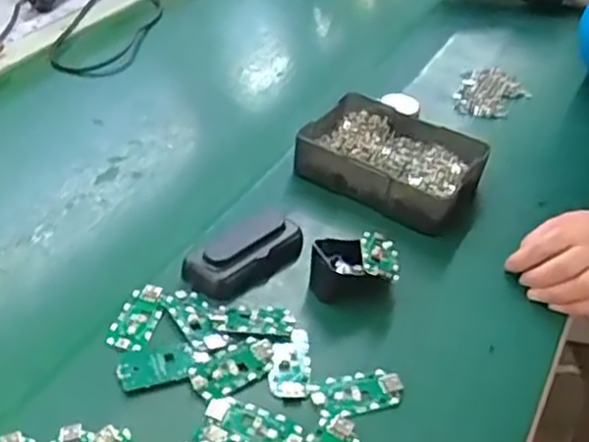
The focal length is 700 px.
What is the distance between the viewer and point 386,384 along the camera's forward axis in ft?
1.670

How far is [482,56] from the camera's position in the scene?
945 millimetres

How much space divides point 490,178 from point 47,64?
577 mm

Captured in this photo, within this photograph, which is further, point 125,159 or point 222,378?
point 125,159

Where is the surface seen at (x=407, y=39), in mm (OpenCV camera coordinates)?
(170, -273, 1065)

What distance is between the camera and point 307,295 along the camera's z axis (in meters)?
0.564

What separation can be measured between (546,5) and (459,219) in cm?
58.3

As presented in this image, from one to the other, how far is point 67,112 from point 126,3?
32.9 centimetres

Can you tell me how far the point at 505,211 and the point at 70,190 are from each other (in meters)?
0.531

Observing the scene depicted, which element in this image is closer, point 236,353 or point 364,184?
point 236,353

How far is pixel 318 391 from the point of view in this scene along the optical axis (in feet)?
1.635

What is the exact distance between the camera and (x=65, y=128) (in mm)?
799

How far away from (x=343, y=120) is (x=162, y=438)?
37.8cm

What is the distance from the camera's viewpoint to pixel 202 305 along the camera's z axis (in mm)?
545

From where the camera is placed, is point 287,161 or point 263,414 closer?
point 263,414

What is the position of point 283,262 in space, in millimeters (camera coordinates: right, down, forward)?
(-10, 35, 601)

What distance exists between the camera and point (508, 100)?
0.872m

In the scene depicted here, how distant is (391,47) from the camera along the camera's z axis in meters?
1.093

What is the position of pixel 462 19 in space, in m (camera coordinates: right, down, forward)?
(0.248, -0.299, 1.053)

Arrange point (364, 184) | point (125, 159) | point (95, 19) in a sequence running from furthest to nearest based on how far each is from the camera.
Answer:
point (95, 19)
point (125, 159)
point (364, 184)

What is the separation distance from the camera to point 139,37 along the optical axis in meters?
0.940

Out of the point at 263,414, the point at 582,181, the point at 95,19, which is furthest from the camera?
the point at 95,19

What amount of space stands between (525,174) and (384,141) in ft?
0.790
